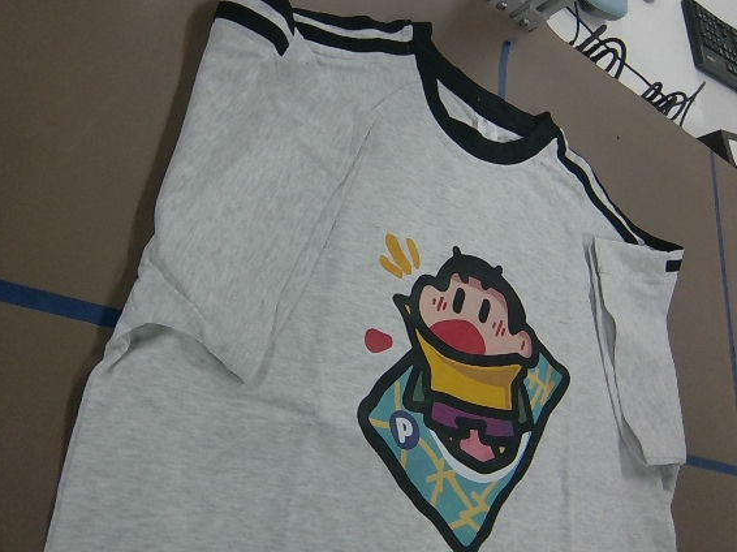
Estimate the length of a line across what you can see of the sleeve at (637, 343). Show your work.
Physical size ≈ 20.1 cm
Endpoints: (635, 245), (640, 459)
Size in pixels = √((640 − 635)² + (459 − 245)²) = 214 px
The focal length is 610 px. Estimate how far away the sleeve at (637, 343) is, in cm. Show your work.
Distance from the camera = focal length × physical size / size in pixels = 610 × 20.1 / 214 = 57.3 cm
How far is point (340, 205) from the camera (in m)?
0.416
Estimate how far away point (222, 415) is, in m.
0.333
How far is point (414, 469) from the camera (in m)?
0.397
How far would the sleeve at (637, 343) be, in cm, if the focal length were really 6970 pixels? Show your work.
Distance from the camera = focal length × physical size / size in pixels = 6970 × 20.1 / 214 = 654.7 cm
